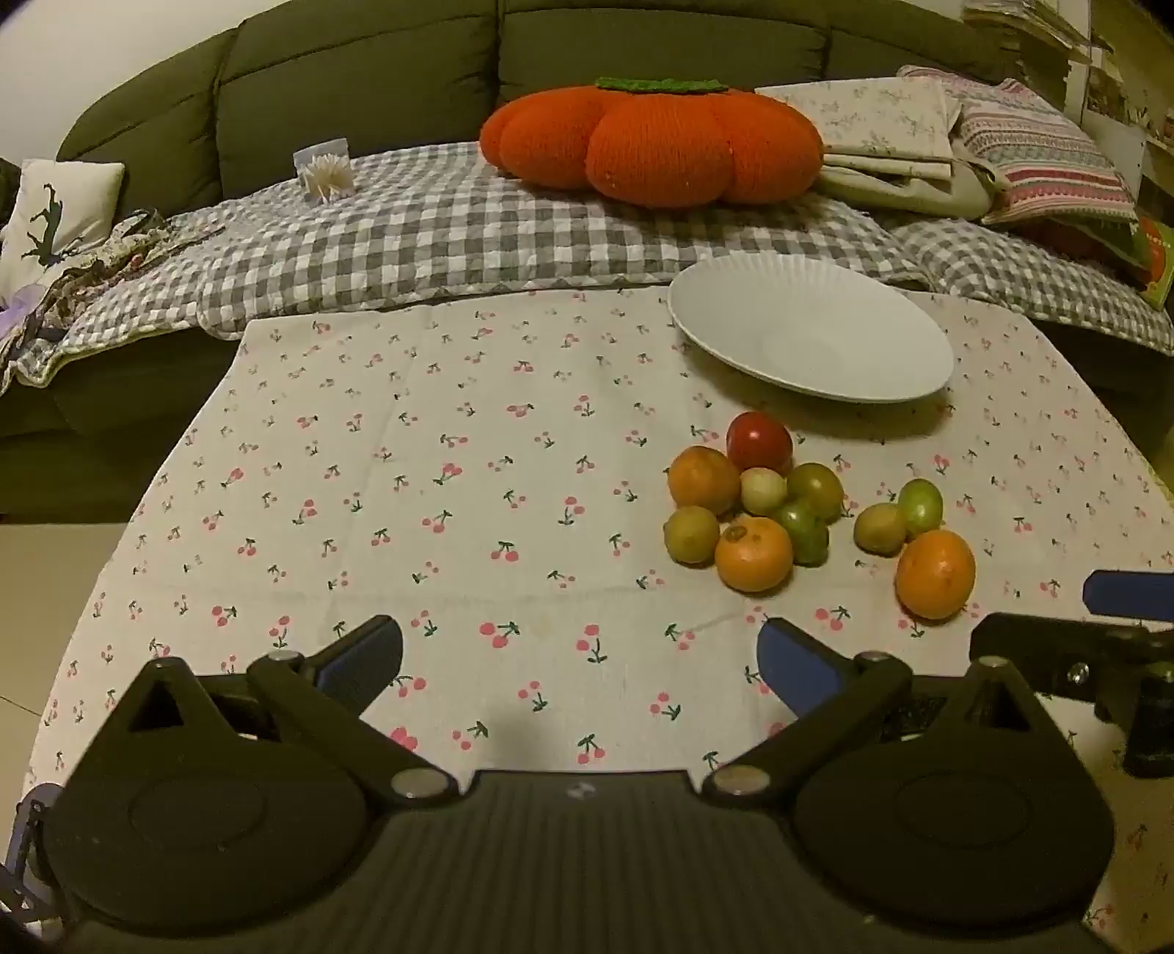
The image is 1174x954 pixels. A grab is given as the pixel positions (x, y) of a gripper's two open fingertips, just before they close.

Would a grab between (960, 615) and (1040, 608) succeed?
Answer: No

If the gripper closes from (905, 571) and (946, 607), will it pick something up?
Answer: No

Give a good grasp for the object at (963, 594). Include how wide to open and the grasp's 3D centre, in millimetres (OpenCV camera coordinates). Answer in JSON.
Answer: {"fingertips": [[880, 550], [970, 628]], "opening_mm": 63, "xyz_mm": [168, 46, 224]}

